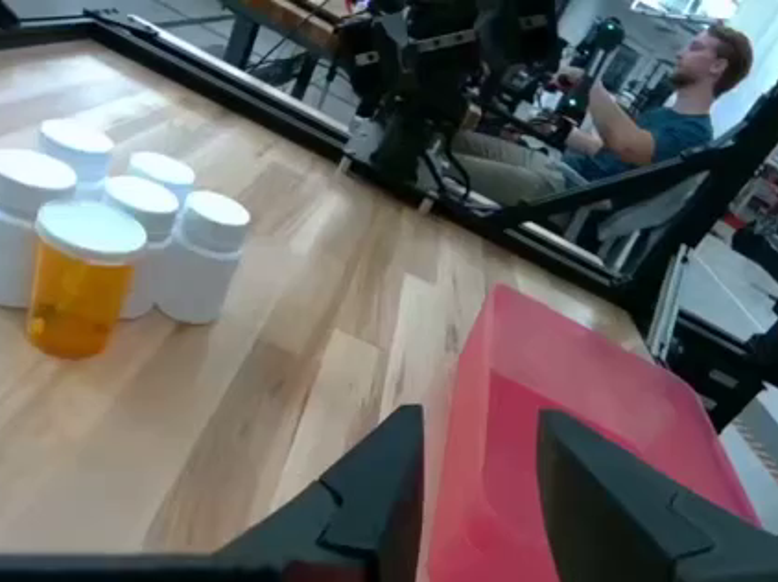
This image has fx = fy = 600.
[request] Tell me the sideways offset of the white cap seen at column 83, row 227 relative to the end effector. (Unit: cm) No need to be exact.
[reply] left: 17cm
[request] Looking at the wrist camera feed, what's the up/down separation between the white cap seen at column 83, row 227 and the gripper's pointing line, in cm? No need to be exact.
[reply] up: 1cm
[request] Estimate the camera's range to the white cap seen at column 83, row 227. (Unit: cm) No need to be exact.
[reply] 27cm
